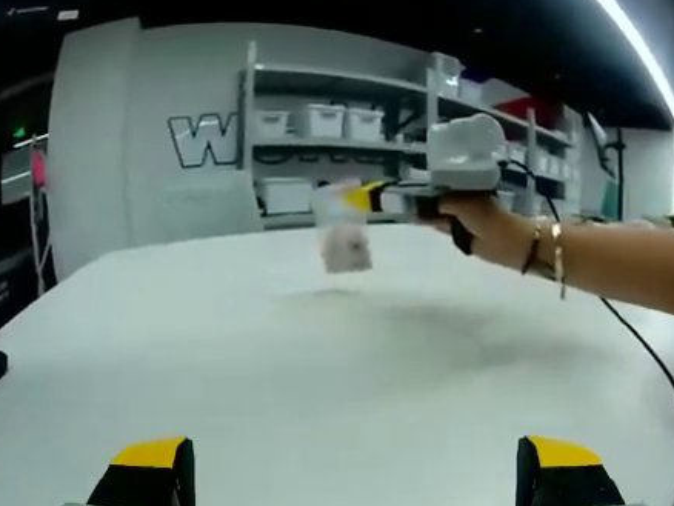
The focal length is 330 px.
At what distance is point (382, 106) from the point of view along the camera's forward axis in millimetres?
3001

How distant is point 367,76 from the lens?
2.31 metres

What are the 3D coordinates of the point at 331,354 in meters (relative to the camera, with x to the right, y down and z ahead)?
(-0.005, 0.087, 0.274)

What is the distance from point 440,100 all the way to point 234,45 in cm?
192.3

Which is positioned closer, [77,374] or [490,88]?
[77,374]

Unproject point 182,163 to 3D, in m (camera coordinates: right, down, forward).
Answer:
(-1.268, -0.770, 2.424)

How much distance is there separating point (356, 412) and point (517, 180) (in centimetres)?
380.8

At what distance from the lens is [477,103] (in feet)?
8.92

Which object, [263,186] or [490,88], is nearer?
[263,186]

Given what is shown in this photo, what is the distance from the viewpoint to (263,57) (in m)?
2.56

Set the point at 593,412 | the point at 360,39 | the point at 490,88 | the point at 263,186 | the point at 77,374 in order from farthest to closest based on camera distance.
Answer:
the point at 490,88 > the point at 360,39 > the point at 263,186 > the point at 77,374 > the point at 593,412

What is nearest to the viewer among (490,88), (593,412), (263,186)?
(593,412)

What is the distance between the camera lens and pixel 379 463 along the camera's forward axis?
0.15 m

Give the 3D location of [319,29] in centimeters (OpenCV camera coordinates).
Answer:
(-20.5, -224.0, 270.2)

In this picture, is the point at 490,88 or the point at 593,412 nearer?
the point at 593,412

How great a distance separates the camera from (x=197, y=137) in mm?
2447

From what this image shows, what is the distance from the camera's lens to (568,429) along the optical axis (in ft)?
0.49

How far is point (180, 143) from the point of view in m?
2.39

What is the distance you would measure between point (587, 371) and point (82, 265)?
2.81 meters

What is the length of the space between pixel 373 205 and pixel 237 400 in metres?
0.25

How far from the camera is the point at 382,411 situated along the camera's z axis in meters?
0.20

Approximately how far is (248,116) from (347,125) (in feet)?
2.39

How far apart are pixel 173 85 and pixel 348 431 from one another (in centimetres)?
296.2
